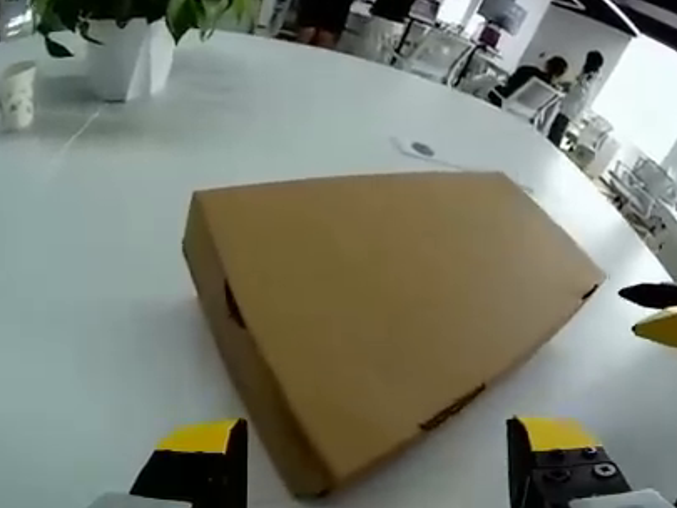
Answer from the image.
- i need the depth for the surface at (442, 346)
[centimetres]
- I'd estimate 15.1 cm.
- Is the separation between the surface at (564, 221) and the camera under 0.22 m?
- No.
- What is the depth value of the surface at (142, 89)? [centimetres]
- The depth is 41.9 cm.
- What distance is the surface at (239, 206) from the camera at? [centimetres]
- 18.0 cm, roughly.
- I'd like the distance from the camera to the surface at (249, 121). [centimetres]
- That's 45.0 cm.
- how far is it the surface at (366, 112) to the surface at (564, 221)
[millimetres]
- I get 405 mm.
